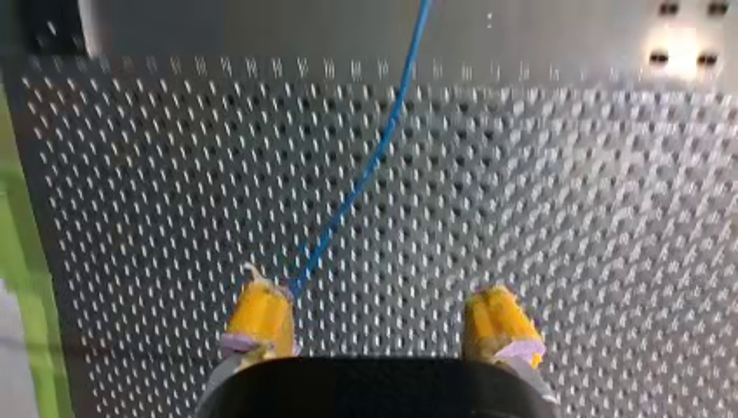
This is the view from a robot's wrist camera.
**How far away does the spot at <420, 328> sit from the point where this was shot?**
Roughly 45.5 cm.

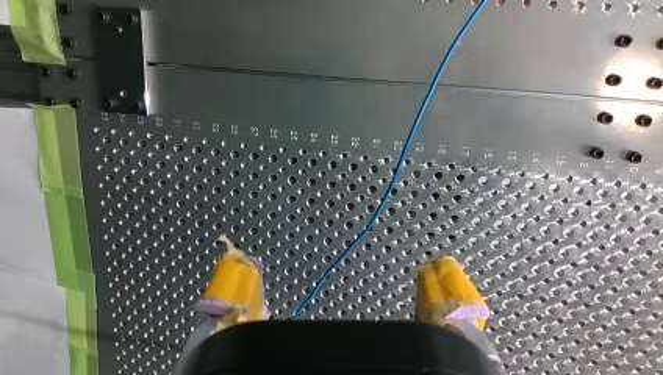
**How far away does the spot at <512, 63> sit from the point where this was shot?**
Roughly 39.3 cm.

